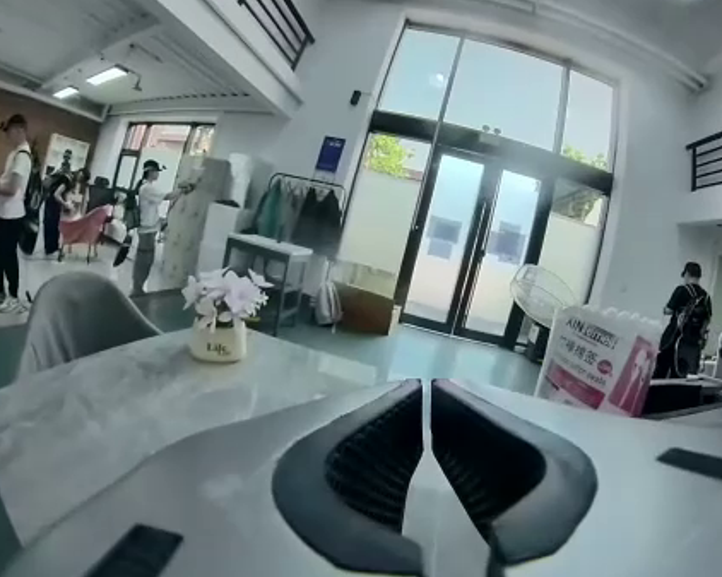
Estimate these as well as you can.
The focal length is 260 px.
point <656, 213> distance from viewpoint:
1.9 metres
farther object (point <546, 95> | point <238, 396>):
point <546, 95>
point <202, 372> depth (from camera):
0.5 metres
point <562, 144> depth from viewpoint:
2.4 metres
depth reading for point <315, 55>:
2.8 metres
